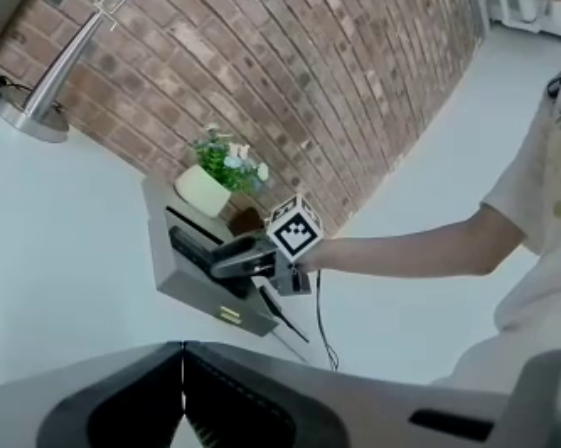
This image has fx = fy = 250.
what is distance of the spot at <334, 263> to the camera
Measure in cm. 44.8 cm.
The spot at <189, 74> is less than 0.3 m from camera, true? No.
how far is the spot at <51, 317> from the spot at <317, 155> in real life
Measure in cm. 92.6 cm.
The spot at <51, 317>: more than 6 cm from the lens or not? Yes.
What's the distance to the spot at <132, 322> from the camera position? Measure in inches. 8.0 in.
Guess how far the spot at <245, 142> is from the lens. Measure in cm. 74.9 cm.
